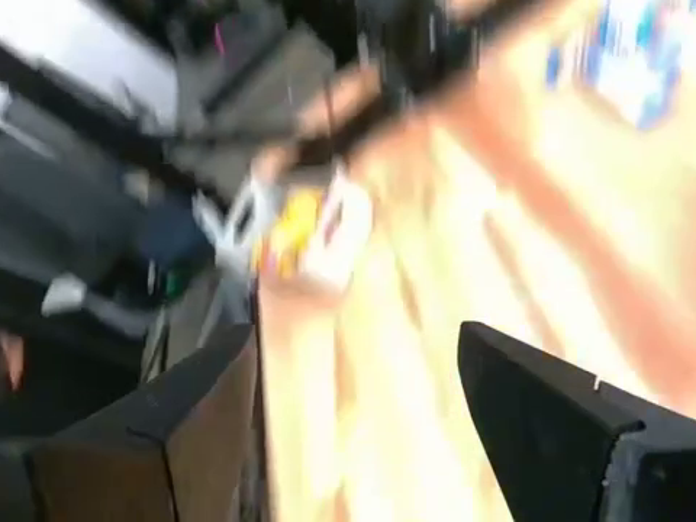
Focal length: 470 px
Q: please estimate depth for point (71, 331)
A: 85.0 in, roughly.
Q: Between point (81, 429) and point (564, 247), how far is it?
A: 16.7 in
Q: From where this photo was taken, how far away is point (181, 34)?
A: That's 45.3 in.
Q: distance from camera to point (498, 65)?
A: 22.6 in or so.
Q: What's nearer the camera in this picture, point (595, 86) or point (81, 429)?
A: Looks like point (81, 429).
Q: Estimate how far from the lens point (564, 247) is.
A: Approximately 16.5 in.
